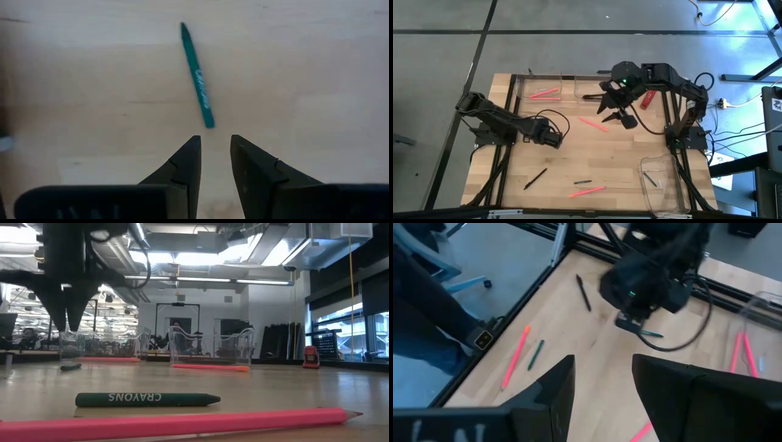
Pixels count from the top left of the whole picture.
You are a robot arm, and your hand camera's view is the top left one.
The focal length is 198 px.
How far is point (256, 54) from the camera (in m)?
0.166
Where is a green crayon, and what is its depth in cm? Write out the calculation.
Location: (196, 74)
Opposite edges: (182, 22), (211, 127)
Size in pixels = sqrt((211 - 182)**2 + (127 - 22)**2) = 109 px
Actual size ~ 9.2 cm
Distance = focal length * actual size / size in pixels = 198 * 9.2 / 109 = 16.7 cm
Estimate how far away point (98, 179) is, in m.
0.186
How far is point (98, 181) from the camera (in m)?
0.186
